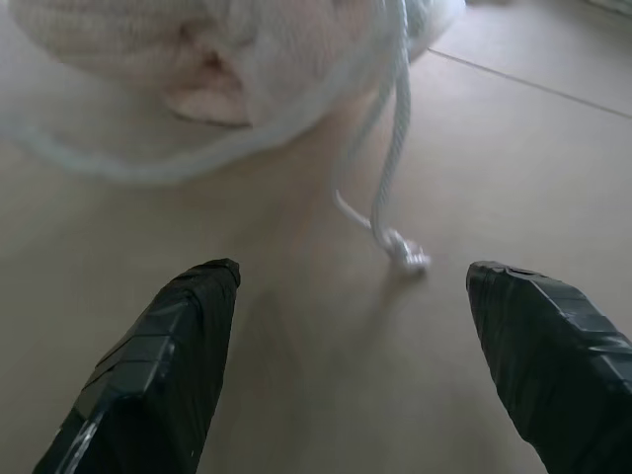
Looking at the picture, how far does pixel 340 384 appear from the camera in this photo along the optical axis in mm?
101

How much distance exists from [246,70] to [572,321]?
101mm

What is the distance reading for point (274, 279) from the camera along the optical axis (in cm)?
12.1

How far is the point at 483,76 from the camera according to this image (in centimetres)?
19.2

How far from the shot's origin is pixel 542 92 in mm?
185

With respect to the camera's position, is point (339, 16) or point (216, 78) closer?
point (339, 16)

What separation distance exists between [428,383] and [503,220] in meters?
0.07

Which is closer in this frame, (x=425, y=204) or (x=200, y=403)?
(x=200, y=403)

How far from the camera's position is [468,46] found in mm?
210

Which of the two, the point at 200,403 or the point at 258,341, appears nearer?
the point at 200,403

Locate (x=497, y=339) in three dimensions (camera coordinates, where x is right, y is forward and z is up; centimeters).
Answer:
(4.0, 8.3, -2.2)

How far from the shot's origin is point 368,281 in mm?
121

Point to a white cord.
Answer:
(389, 179)

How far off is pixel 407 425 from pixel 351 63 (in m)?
0.09

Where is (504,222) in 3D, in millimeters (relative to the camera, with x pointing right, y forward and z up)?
(66, 134, 6)

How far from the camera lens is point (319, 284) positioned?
0.396 ft

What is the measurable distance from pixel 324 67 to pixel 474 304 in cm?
7.5

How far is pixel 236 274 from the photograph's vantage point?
0.348ft
